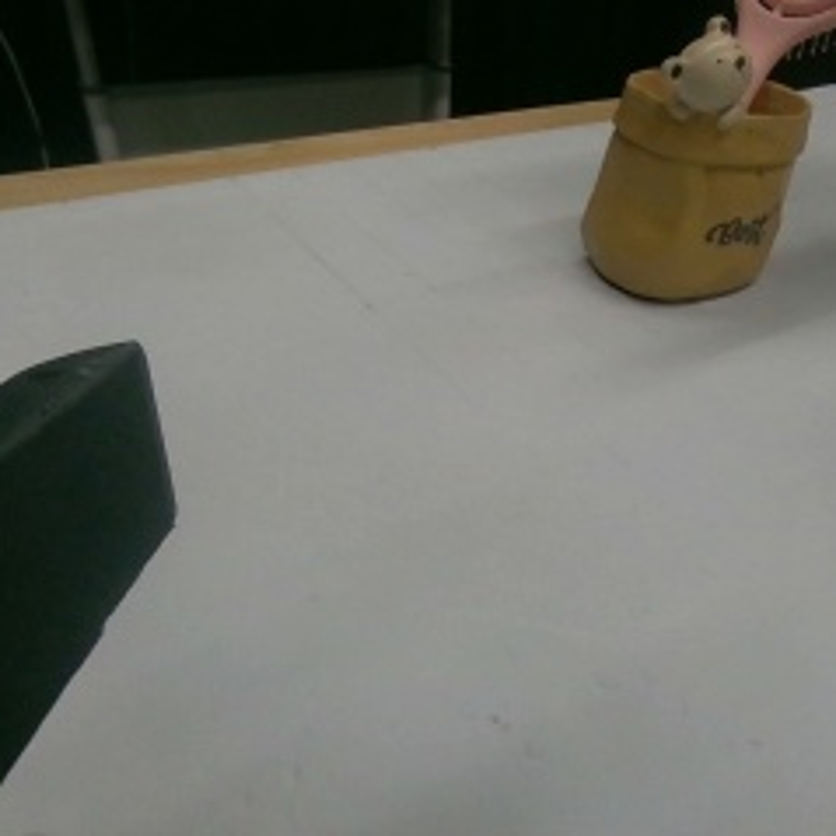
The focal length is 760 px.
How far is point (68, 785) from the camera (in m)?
0.144
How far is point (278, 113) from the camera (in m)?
1.708
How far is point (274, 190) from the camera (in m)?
0.383
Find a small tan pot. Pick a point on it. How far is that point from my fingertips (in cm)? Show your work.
Where the fingertips would meet: pixel (541, 384), depth ~ 10.8 cm
Small tan pot: pixel (680, 225), depth ~ 29.8 cm
Ahead = object depth - fingertip depth = 29.8 - 10.8 = 19.0 cm
Right of the fingertips ~ 6.3 cm
Down from the fingertips ~ -7.1 cm
Total distance = sqrt(ahead**2 + right**2 + down**2) = sqrt(19.0**2 + 6.3**2 + (-7.1)**2) = 21.2 cm
